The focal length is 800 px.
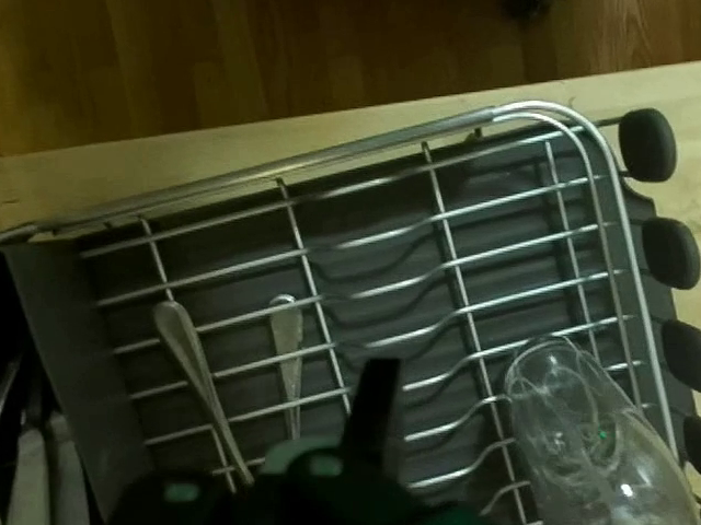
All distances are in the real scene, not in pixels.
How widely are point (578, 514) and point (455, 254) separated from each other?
21.2cm

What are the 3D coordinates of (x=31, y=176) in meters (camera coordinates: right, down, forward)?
(-0.202, -0.054, 0.554)

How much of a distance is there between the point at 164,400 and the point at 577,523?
0.913ft

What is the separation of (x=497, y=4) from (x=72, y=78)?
28.89 inches

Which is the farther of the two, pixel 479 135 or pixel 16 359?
pixel 479 135

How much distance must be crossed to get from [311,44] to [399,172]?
3.251ft

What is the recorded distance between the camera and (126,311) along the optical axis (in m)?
0.514

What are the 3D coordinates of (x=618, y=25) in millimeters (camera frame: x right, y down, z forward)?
(475, -422, 1397)

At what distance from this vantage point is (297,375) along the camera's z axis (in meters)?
0.516

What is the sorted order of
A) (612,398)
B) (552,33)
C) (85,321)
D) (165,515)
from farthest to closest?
(552,33), (85,321), (612,398), (165,515)

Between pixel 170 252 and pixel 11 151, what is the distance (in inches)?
42.36

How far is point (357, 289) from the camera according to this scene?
519 mm

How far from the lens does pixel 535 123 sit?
49.4 centimetres

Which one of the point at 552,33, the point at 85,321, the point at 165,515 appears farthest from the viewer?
the point at 552,33

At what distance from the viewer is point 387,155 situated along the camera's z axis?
514mm

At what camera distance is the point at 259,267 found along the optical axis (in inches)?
20.41

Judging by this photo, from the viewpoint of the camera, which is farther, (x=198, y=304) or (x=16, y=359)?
(x=198, y=304)

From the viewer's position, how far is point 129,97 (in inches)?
57.11

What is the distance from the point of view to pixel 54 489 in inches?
15.90

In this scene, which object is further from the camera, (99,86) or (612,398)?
(99,86)

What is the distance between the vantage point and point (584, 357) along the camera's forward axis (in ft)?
1.557

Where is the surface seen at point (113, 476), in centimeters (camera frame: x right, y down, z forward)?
(-12.2, 11.2, 43.6)

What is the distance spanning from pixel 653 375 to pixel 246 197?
270mm
